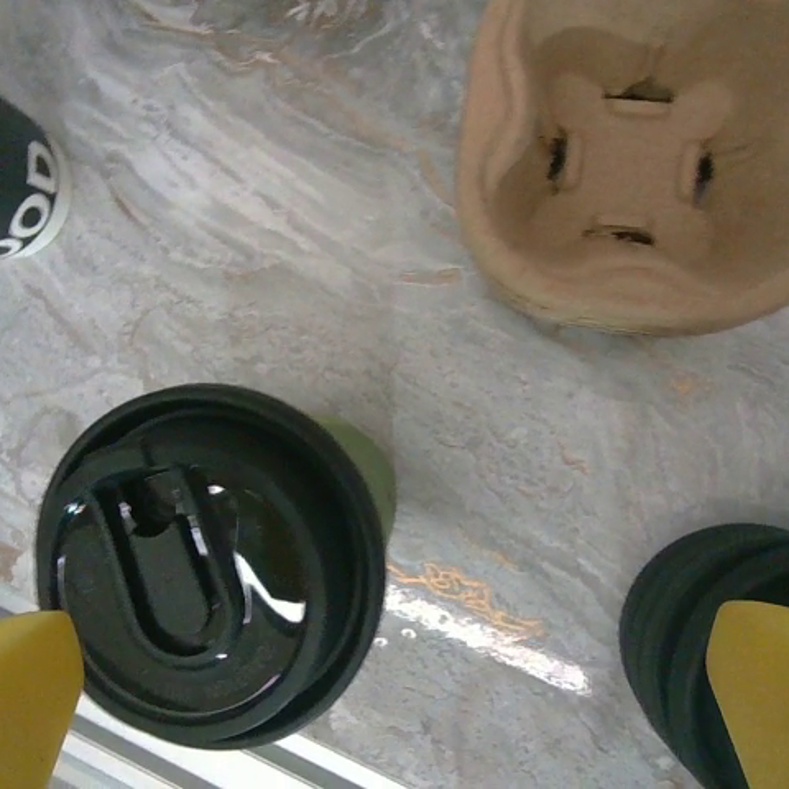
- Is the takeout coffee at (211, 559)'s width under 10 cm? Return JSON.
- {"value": true}
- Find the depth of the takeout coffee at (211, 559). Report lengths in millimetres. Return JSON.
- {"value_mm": 139}
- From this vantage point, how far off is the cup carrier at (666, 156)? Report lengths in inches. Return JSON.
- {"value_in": 8.1}
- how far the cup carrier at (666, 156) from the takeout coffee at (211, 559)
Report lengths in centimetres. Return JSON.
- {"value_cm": 18.4}
